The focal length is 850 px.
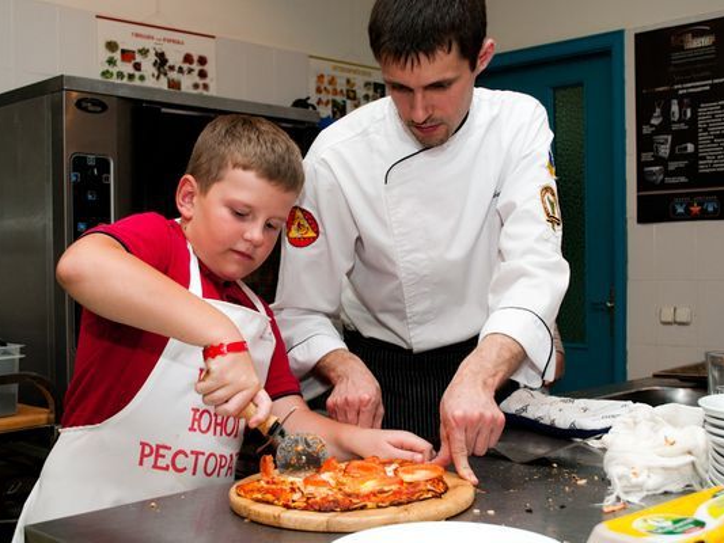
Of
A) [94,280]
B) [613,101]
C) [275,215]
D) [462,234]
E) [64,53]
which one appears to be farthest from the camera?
[613,101]

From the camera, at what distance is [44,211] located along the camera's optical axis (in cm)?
245

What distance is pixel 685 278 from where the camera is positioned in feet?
12.4

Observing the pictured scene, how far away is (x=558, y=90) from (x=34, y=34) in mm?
2505

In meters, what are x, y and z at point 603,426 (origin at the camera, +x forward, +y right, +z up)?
(1.38, 0.39, -0.25)

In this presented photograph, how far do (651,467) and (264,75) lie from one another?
3.27m

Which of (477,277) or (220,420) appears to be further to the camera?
(477,277)

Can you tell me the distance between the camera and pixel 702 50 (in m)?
3.74

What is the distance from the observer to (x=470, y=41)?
1.44 m

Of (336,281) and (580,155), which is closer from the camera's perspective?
(336,281)

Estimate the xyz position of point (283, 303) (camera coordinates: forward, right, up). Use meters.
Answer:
(1.69, -0.16, -0.06)

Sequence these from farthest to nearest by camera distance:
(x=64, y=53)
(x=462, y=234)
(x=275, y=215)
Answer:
(x=64, y=53) > (x=462, y=234) > (x=275, y=215)

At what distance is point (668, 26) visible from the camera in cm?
384

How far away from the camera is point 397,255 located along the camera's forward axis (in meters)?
1.69

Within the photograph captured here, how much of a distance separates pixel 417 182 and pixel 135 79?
2249 millimetres

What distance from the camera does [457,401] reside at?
1245mm

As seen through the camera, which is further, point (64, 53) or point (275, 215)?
point (64, 53)

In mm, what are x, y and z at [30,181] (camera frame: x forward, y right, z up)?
(2494, -971, 265)

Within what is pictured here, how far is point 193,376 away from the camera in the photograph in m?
1.39

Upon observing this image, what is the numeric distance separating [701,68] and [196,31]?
7.30 feet

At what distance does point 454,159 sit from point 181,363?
0.67m

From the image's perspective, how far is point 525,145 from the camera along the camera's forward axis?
1.67 meters

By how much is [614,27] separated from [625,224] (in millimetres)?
934
